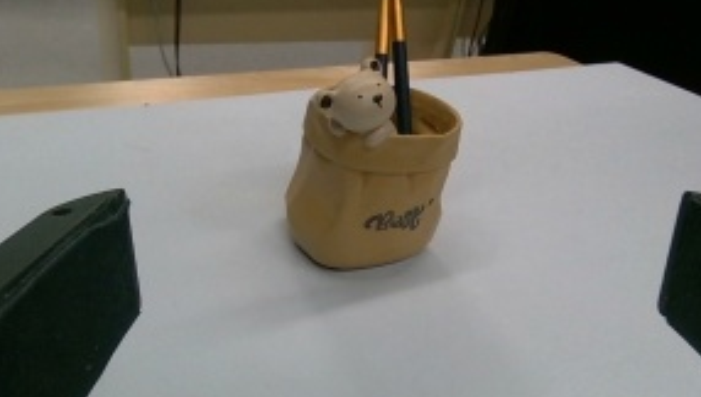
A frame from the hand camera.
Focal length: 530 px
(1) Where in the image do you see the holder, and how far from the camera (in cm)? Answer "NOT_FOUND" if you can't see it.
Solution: (371,194), 25.0 centimeters
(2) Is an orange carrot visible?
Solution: No.
